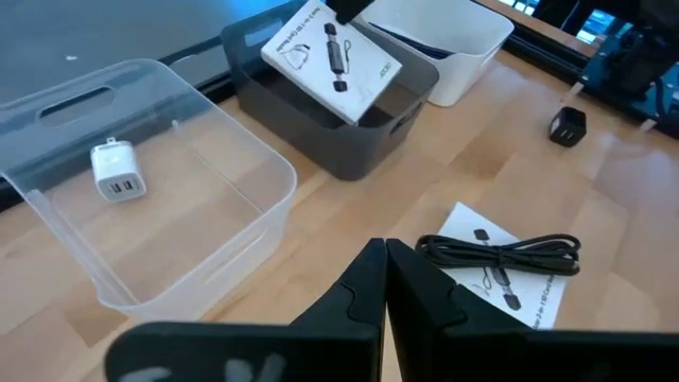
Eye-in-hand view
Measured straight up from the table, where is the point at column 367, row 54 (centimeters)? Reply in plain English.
The point at column 367, row 54 is 8.2 cm above the table.
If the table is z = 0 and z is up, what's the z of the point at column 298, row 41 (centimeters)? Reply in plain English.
Measured up from the table, the point at column 298, row 41 is at 8.5 cm.
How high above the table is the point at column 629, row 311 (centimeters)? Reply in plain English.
Relative to the table, the height of the point at column 629, row 311 is 0.0 cm.
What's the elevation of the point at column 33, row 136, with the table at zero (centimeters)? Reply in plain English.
The point at column 33, row 136 is 5.0 cm above the table.
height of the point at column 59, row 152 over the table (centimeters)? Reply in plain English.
The point at column 59, row 152 is 2.6 cm above the table.
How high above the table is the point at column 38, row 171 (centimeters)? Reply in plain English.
Relative to the table, the height of the point at column 38, row 171 is 1.9 cm.
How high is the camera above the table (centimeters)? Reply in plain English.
The camera is 27.0 cm above the table.
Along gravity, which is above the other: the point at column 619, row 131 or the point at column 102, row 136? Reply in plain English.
Of the point at column 619, row 131 and the point at column 102, row 136, the point at column 102, row 136 is higher.
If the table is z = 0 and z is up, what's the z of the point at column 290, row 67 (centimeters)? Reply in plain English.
The point at column 290, row 67 is 7.4 cm above the table.
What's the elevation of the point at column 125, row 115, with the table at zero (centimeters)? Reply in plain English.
Measured up from the table, the point at column 125, row 115 is at 3.5 cm.
